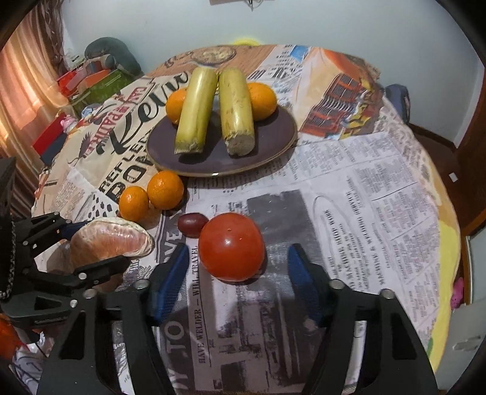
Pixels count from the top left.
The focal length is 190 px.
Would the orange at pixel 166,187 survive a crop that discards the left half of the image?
No

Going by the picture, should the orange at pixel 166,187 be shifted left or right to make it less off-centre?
Right

